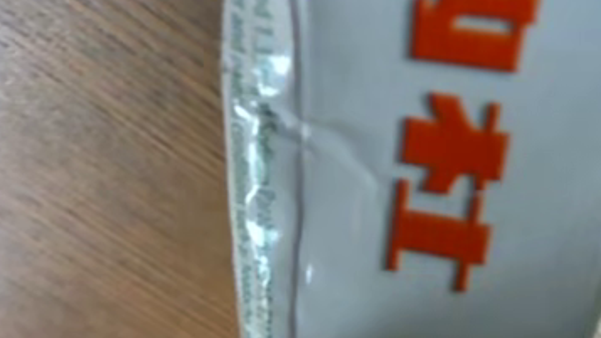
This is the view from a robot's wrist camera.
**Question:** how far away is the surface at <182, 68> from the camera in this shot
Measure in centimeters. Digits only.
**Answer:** 9.5

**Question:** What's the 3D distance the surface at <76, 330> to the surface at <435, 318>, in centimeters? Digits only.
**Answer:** 10.1

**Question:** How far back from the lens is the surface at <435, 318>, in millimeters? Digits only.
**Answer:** 56

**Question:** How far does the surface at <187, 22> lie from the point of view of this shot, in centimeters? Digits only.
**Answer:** 9.1

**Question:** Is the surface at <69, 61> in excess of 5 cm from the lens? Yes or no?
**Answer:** Yes.

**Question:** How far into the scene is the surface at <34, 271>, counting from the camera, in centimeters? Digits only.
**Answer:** 12.7

